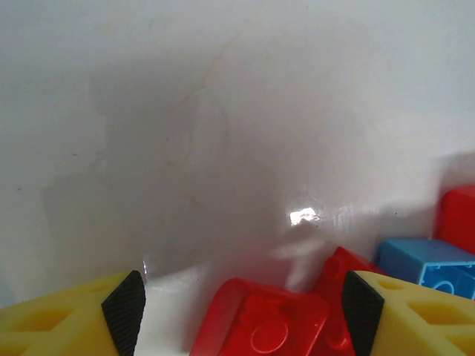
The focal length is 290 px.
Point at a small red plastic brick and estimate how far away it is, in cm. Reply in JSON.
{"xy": [256, 319], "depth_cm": 9.0}
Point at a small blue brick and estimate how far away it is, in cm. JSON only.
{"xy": [433, 263], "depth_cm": 10.5}
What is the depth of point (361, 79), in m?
0.104
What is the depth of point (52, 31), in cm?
7.5
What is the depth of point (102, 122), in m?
0.084
